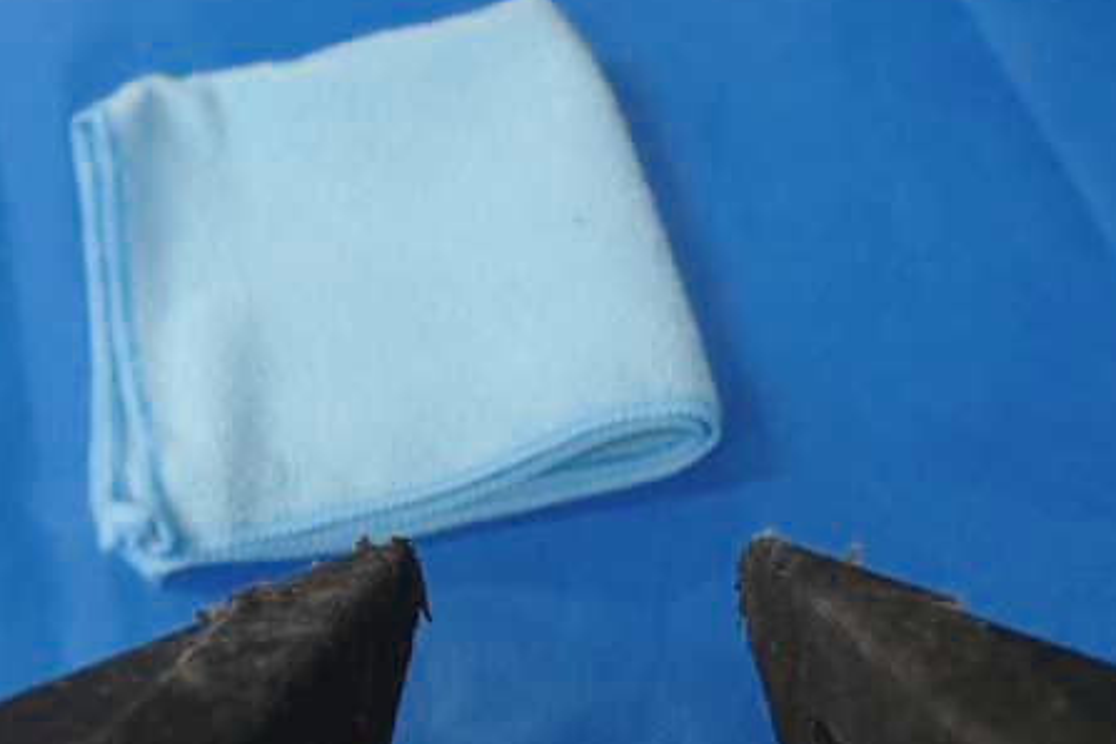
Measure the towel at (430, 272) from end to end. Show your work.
True span ≈ 14.4 cm
Edges: (92, 347), (658, 222)
Apparent span = √((658 − 92)² + (347 − 222)²) = 580 px
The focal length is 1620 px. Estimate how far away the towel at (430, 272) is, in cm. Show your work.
Distance = focal length × true span / apparent span = 1620 × 14.4 / 580 = 40.2 cm
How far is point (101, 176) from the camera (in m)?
0.42
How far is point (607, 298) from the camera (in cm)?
39.0
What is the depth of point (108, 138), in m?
0.42
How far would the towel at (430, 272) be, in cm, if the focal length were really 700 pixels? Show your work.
Distance = focal length × true span / apparent span = 700 × 14.4 / 580 = 17.4 cm
